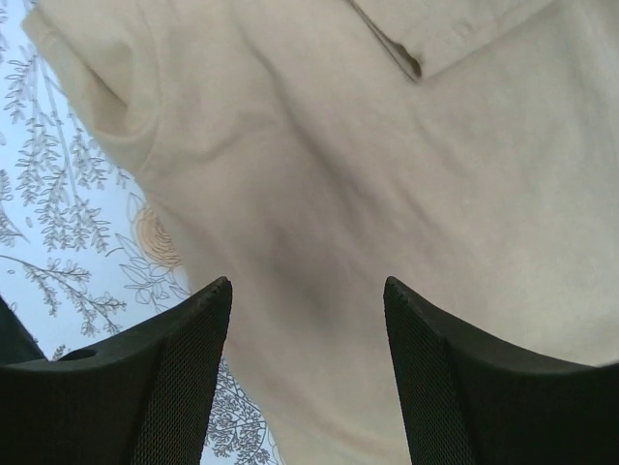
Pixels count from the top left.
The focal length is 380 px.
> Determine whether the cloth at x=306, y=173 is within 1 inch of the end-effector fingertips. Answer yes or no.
no
